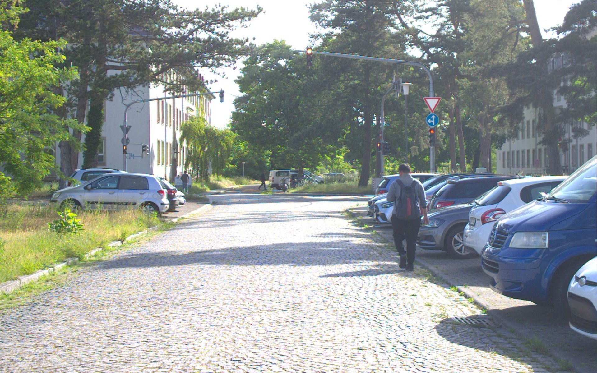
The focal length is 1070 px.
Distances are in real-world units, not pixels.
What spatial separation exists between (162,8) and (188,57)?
2.99 m

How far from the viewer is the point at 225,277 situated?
51.1 ft

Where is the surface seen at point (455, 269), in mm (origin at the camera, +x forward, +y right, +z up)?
(17503, 2605, -1418)

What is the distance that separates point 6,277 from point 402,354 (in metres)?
7.16

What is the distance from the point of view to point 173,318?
11.2m

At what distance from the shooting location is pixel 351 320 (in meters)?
11.3

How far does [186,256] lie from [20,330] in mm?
8633

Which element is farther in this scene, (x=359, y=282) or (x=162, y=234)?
(x=162, y=234)

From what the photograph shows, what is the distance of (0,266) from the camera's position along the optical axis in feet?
48.1

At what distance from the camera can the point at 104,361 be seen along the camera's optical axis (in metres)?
8.73

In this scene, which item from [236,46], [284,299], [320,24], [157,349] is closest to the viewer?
[157,349]

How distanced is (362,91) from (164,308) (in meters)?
66.2

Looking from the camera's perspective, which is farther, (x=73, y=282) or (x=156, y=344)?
(x=73, y=282)

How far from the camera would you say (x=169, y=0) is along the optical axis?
5535 centimetres

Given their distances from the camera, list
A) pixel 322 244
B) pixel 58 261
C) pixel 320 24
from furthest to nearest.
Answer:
pixel 320 24 → pixel 322 244 → pixel 58 261

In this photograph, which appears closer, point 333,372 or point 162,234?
point 333,372

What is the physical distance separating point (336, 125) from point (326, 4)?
9648 millimetres

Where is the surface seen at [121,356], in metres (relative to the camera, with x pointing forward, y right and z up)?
(8.88, -1.46, -1.44)

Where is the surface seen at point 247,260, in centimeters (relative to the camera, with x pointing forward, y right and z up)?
(1825, -85, -132)

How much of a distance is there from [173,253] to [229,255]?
1.57 meters

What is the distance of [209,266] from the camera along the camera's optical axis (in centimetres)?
1725

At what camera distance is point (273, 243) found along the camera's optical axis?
2259 centimetres

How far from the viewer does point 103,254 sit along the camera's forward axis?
20250mm
